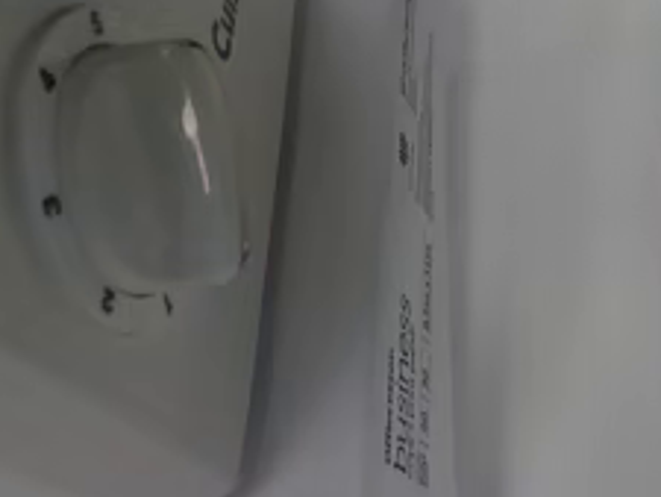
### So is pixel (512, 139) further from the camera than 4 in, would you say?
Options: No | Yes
Yes

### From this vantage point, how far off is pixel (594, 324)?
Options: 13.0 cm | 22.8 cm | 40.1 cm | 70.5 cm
22.8 cm

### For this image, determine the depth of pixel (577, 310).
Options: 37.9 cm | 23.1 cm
23.1 cm

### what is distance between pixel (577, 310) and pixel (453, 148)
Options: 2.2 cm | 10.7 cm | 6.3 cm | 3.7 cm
6.3 cm

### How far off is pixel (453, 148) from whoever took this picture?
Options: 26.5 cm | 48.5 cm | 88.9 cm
26.5 cm

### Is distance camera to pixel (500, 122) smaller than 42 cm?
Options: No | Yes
Yes

